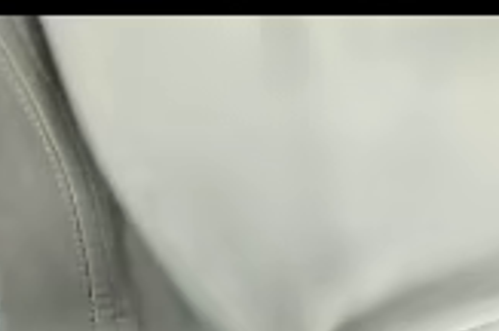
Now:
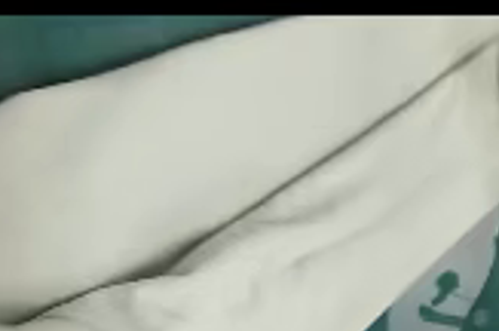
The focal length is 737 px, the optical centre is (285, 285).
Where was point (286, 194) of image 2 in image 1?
out of view
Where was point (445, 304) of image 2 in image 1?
out of view
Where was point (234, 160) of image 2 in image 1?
out of view
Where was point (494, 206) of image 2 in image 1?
out of view
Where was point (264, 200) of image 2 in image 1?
out of view
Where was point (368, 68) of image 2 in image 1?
out of view
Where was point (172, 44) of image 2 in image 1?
out of view
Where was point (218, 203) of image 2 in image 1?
out of view
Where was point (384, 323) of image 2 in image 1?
out of view
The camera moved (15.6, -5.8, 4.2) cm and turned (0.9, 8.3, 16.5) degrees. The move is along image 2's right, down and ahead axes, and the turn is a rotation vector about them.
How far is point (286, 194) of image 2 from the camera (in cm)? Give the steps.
In image 1: out of view, so can't triangulate
Estimated depth ≈ 39.9 cm
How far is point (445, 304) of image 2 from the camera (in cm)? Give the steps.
In image 1: out of view, so can't triangulate
Estimated depth ≈ 54.5 cm
